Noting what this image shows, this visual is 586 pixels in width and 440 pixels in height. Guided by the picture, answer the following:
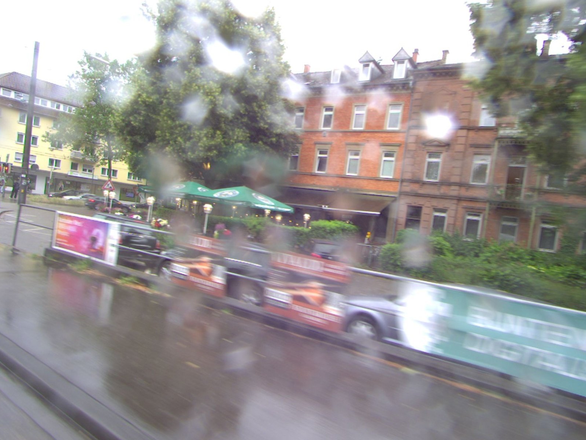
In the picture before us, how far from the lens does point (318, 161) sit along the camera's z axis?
29.9 meters

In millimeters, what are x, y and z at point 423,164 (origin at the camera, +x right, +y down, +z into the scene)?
(9078, -3730, 24722)

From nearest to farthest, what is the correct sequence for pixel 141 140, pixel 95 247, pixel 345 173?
1. pixel 95 247
2. pixel 141 140
3. pixel 345 173

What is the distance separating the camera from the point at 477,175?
27.6m

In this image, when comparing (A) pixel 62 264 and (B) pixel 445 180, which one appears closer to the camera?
(A) pixel 62 264

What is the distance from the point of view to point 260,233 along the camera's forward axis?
15.7 m

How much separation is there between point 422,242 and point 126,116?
20.4 meters

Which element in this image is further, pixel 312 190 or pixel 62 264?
pixel 312 190

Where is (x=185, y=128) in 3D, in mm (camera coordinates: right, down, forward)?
(-6585, -5387, 22912)

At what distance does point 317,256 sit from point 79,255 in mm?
8425

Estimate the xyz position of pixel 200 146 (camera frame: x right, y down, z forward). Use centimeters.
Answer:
(-559, -429, 2262)

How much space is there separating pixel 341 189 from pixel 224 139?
9516 mm

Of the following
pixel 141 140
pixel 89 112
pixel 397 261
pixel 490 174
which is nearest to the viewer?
pixel 397 261

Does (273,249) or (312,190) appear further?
(312,190)

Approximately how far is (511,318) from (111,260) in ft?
22.1

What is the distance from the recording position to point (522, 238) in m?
21.3

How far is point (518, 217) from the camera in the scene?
21.6 meters

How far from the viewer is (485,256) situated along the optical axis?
20.0 m

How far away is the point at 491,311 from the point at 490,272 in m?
14.5

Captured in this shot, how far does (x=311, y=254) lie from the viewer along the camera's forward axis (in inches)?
560

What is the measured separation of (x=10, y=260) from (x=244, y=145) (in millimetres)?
19451

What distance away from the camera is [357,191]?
27.5 metres

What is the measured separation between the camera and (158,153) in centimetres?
2340
